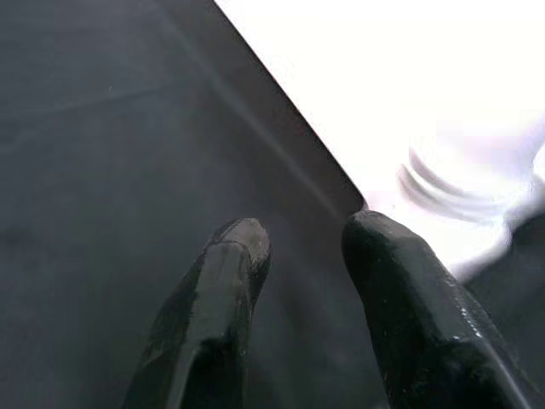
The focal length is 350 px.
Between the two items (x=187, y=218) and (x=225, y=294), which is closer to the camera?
(x=225, y=294)

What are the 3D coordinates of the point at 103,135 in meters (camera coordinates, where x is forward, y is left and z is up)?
(0.205, 0.102, 0.041)

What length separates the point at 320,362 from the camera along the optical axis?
0.385ft

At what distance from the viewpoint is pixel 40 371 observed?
0.399 feet

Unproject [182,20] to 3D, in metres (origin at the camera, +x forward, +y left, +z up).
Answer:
(0.303, 0.081, 0.161)

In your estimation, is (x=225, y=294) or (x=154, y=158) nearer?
(x=225, y=294)

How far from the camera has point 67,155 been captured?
192 mm

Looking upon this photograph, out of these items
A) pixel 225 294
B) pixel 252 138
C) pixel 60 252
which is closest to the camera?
pixel 225 294

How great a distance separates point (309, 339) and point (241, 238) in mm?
61

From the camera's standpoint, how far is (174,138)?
208mm

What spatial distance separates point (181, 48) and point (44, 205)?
166mm

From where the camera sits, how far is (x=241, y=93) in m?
0.240

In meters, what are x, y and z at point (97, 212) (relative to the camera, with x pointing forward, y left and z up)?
(0.169, 0.087, -0.004)

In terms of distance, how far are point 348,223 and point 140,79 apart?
0.210m

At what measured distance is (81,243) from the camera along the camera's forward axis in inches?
6.22

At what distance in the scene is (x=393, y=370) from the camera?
0.218 ft

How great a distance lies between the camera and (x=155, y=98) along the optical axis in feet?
0.756

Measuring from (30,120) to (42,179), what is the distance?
0.053 meters

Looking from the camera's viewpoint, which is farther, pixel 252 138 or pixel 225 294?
pixel 252 138

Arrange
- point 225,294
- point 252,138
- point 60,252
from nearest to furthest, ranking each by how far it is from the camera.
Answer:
point 225,294, point 60,252, point 252,138

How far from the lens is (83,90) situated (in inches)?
9.05

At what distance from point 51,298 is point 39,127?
0.116 m

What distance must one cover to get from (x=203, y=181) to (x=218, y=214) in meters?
0.024
